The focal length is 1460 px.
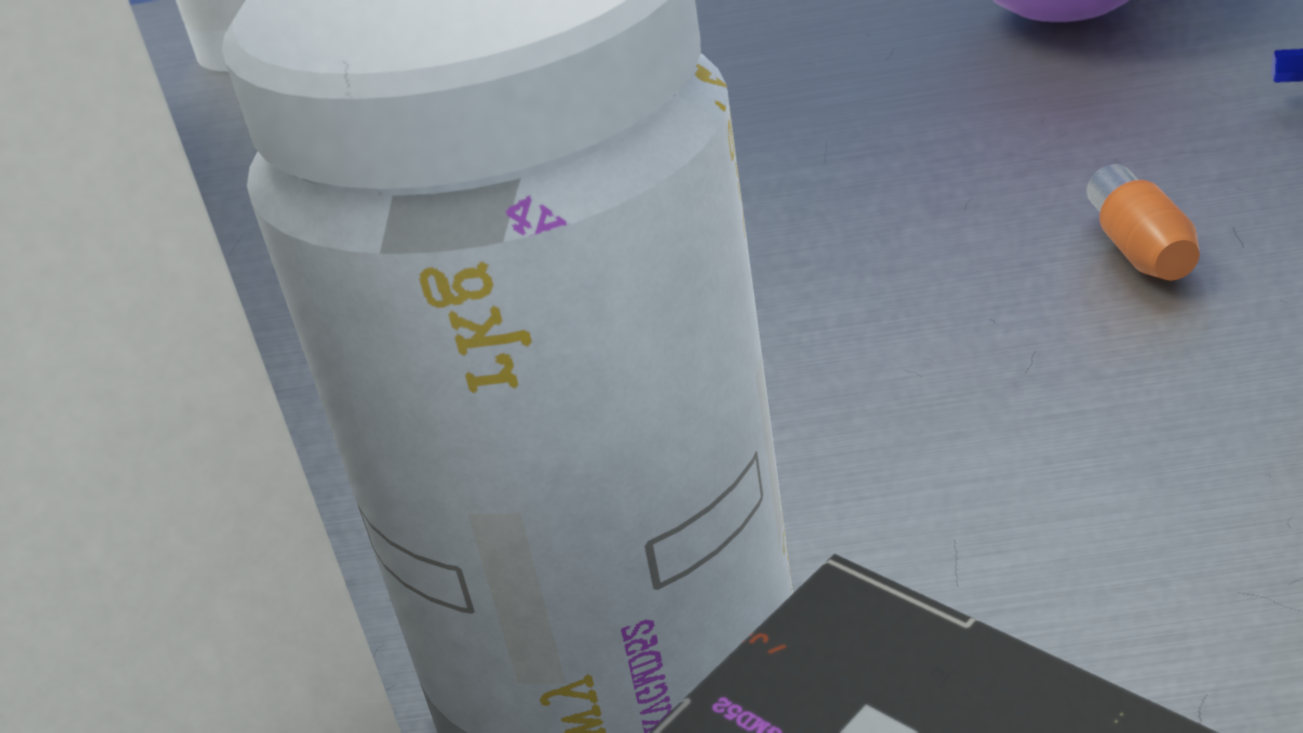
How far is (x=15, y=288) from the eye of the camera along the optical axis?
122 mm

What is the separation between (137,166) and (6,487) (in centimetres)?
3.2

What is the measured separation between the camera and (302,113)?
16.1 cm

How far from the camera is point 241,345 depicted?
0.441 ft

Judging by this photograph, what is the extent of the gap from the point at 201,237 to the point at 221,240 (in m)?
0.287

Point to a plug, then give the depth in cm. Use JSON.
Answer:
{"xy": [1144, 223], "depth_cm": 31.4}

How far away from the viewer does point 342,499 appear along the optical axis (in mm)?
300

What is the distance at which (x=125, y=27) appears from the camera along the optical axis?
117 mm

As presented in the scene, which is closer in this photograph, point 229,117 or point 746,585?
point 746,585

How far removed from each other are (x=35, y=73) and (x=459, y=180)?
0.175ft

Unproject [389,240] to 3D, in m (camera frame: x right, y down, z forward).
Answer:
(-0.030, -0.014, 0.165)

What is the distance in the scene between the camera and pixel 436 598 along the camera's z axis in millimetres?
201

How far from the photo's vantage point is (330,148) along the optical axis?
0.531ft

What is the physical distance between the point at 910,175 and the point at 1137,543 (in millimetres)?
145

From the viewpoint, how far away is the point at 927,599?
0.152 m

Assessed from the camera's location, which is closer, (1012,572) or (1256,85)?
(1012,572)

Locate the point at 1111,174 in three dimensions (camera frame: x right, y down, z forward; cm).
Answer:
(10.6, -4.4, 33.4)

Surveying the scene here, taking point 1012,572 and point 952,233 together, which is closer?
point 1012,572
